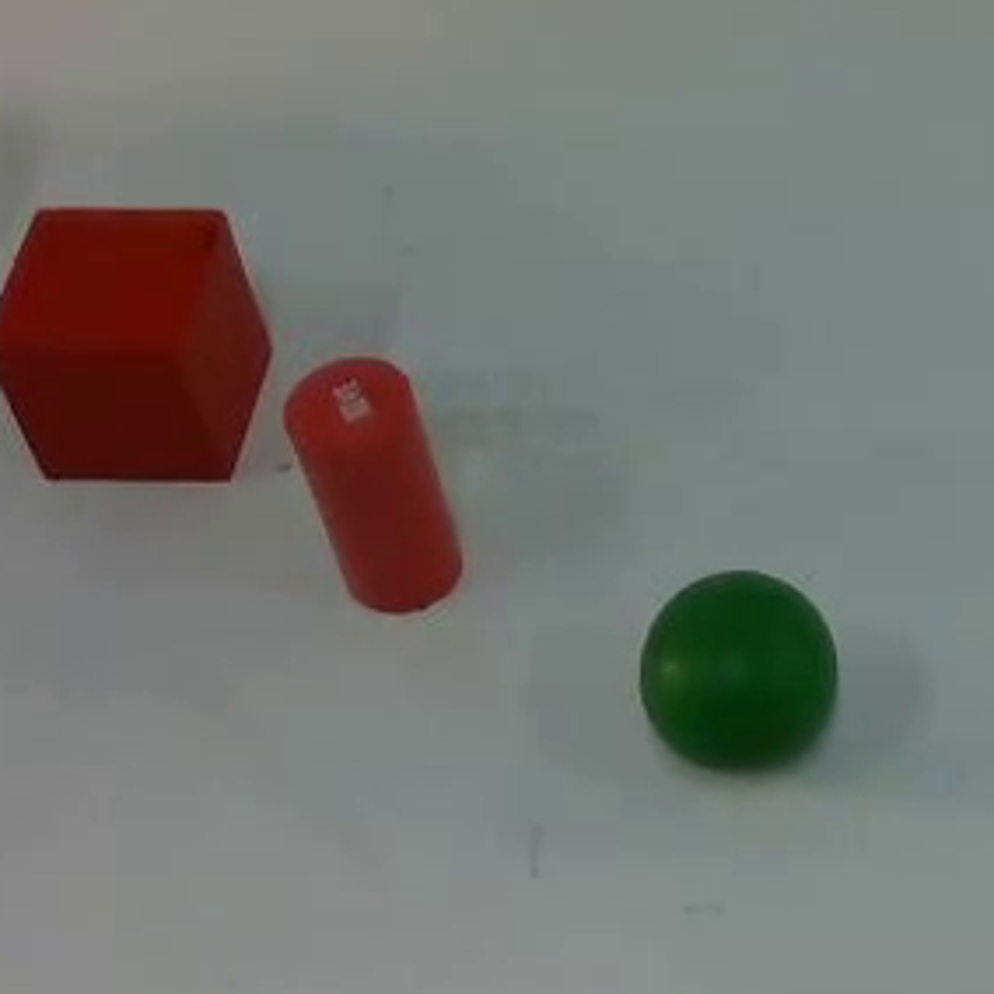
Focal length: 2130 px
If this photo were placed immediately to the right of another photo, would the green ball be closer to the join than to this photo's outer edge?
no

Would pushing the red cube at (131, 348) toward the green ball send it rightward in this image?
yes

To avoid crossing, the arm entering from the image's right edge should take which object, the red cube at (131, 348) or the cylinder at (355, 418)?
the cylinder

